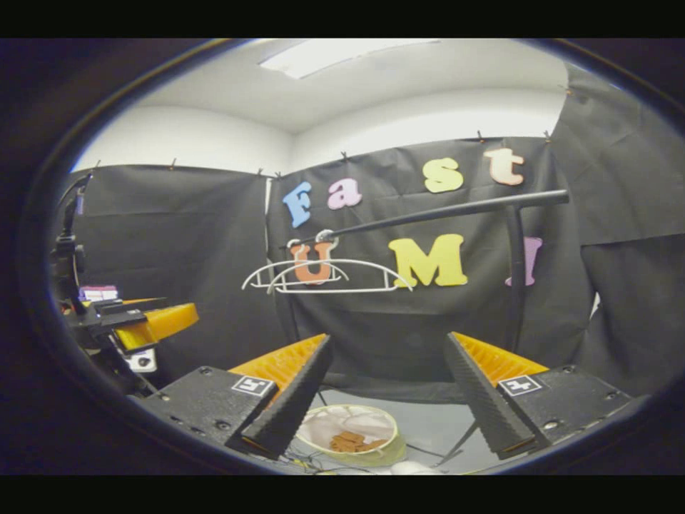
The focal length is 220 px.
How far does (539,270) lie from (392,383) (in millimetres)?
1064

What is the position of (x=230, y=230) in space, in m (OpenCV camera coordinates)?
(-0.719, -0.197, 1.194)

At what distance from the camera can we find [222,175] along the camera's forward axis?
3.646 ft

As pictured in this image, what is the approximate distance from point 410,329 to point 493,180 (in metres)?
0.903

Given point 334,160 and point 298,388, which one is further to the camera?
point 334,160

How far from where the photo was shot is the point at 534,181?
58.1 centimetres

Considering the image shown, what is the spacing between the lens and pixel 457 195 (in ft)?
2.665

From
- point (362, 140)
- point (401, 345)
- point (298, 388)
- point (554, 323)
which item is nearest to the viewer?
point (298, 388)

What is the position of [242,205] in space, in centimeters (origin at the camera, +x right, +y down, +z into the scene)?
(-65.2, -37.8, 121.5)

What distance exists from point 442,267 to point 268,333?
1095 mm

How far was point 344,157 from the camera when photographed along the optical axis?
112.4cm

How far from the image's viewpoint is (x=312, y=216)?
125.0 cm

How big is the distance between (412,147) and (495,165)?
423 millimetres

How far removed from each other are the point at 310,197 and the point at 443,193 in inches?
29.81

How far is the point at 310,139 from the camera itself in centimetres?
158.2

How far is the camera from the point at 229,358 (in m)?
1.159

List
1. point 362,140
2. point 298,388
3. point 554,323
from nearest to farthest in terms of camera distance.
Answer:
point 298,388
point 554,323
point 362,140

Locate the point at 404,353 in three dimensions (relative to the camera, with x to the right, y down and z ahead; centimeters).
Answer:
(30.7, 56.7, 98.9)

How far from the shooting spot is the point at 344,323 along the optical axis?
115.6 centimetres

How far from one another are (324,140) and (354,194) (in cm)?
84.2

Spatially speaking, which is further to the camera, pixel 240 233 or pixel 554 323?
pixel 240 233

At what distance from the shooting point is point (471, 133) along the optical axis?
848 mm

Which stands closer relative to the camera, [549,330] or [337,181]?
[549,330]
